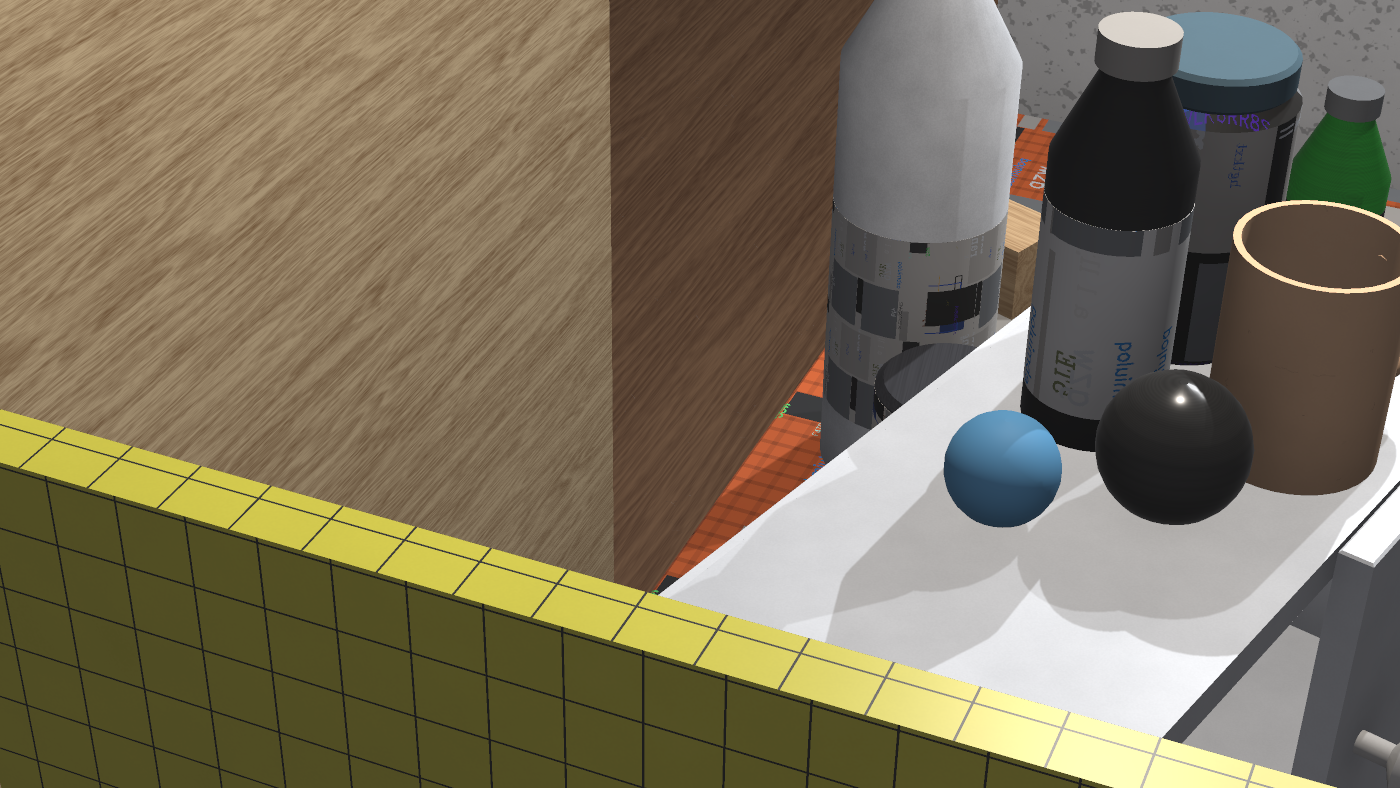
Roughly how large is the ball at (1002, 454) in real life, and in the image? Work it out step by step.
True size ≈ 4.2 cm
Endpoints: (1002, 410), (1002, 527)
Size in the image = 527 - 410 = 117 px
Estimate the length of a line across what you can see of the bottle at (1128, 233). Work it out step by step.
True size ≈ 5.4 cm
Endpoints: (1040, 221), (1188, 242)
Size in the image = √((1188 - 1040)² + (242 - 221)²) = 149 px
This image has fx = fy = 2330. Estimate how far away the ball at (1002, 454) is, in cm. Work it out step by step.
Depth = focal length · true size / size in the image = 2330 · 4.2 / 117 = 83.6 cm
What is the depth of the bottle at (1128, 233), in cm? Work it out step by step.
Depth = focal length · true size / size in the image = 2330 · 5.4 / 149 = 84.4 cm
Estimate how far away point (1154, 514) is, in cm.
83.5
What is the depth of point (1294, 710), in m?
1.065
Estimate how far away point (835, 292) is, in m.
1.183
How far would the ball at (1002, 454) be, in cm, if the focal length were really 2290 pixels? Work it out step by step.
Depth = focal length · true size / size in the image = 2290 · 4.2 / 117 = 82.2 cm
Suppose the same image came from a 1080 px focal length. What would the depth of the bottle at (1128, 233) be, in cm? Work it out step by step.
Depth = focal length · true size / size in the image = 1080 · 5.4 / 149 = 39.1 cm
